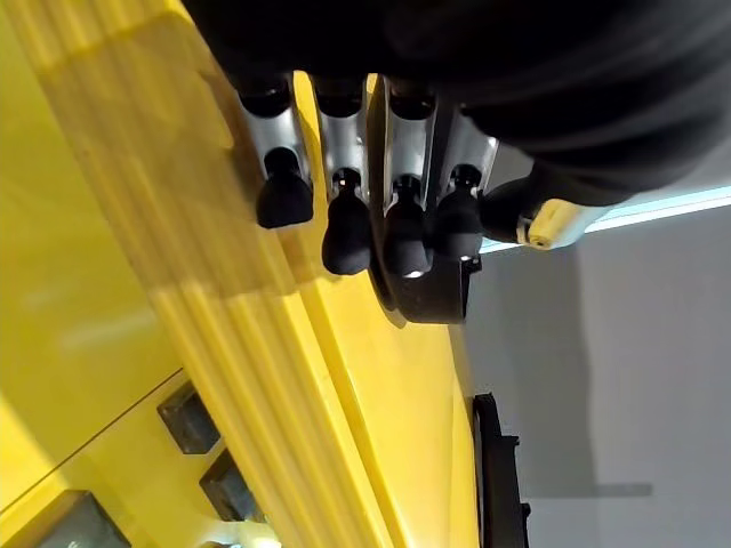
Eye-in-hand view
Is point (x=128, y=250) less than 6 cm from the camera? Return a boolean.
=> False
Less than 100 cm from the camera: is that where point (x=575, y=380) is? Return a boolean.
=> True
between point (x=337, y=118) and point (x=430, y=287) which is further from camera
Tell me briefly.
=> I think point (x=430, y=287).
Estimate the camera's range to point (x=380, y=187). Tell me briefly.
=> Point (x=380, y=187) sits about 12.9 cm away.
